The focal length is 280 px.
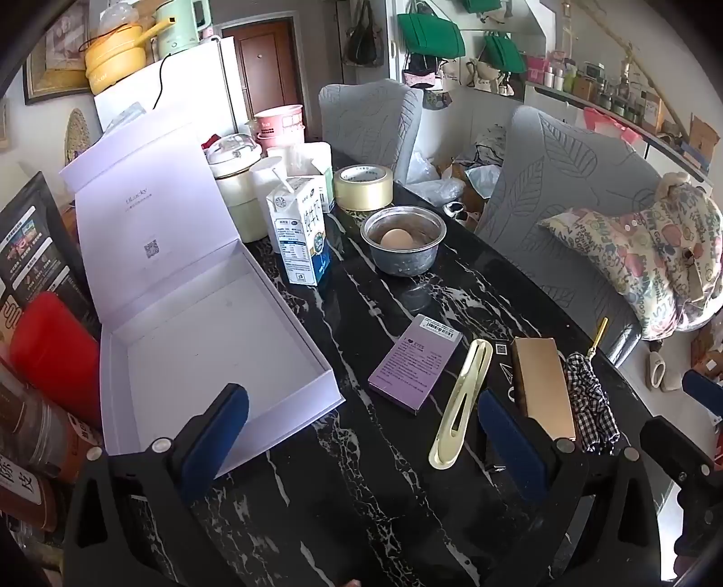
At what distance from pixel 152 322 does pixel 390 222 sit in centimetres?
33.8

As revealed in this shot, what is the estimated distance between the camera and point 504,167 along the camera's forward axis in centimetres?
44.2

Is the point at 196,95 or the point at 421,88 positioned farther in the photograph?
the point at 421,88

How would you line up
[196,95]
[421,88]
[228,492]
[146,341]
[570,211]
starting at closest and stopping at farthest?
[228,492] < [146,341] < [570,211] < [196,95] < [421,88]

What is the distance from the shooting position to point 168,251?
0.904 feet

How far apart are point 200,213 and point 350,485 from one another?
0.339 metres

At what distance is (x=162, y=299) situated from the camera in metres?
0.282

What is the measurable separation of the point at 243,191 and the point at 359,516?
388mm

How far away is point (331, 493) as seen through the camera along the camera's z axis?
0.588ft

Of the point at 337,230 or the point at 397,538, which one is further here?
the point at 337,230

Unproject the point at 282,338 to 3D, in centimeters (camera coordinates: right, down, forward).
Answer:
(-8.0, 3.4, 27.7)

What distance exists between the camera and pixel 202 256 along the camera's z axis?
292mm

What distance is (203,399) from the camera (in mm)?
231

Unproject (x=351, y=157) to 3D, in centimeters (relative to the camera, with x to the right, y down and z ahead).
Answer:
(-2.4, -40.5, 68.4)

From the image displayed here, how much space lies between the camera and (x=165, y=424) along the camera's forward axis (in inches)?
8.31

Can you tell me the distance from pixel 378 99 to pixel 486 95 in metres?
1.699

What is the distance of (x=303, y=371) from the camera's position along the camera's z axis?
25.0 cm

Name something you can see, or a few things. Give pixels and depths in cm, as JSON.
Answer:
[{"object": "egg", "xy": [402, 239], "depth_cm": 32.4}, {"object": "milk carton", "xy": [301, 235], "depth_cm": 27.6}, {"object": "open white box", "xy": [217, 342], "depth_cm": 27.7}, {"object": "black marble table", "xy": [362, 496], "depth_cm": 17.7}, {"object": "cream hair clip", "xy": [460, 402], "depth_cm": 20.4}, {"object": "tape roll", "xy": [363, 187], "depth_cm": 41.2}]
